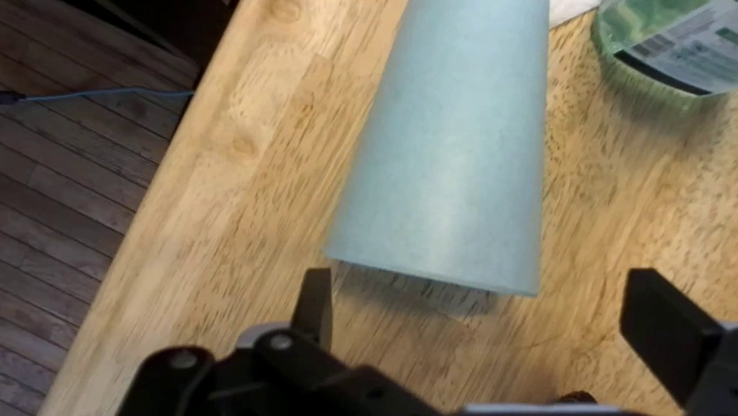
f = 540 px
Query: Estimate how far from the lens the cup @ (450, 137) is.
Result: Roughly 0.192 m.
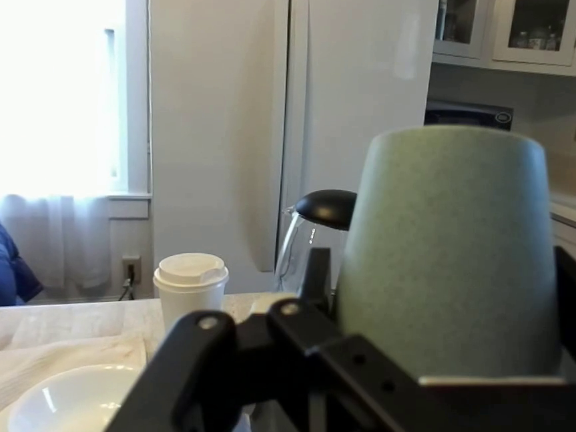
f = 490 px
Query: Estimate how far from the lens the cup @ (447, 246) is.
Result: Roughly 0.119 m.
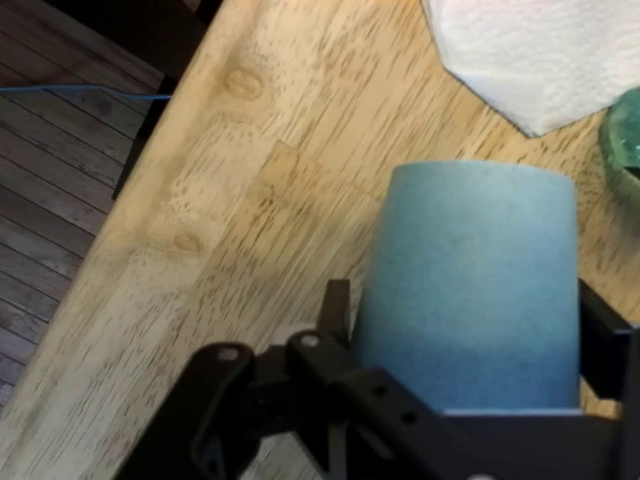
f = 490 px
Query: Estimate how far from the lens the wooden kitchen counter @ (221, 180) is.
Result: Roughly 0.201 m.
